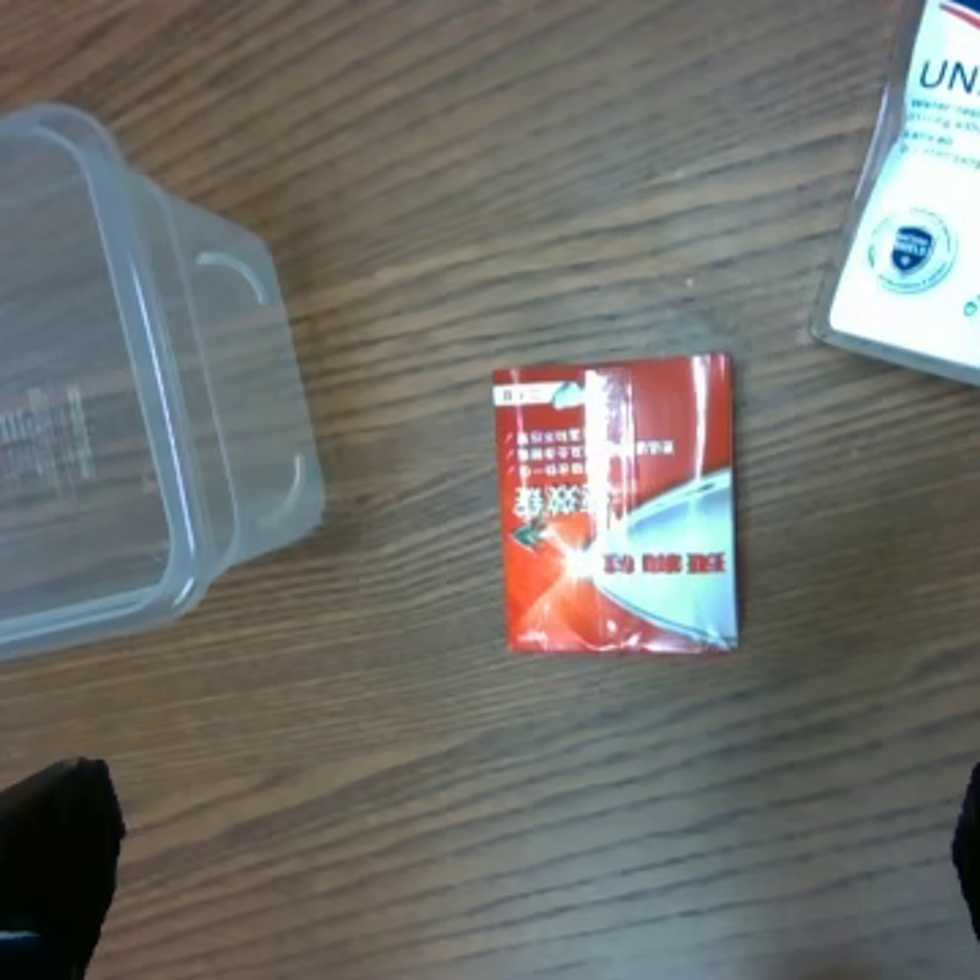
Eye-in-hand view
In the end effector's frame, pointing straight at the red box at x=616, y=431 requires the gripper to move down.
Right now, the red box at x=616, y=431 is 17.3 cm from the gripper tips.
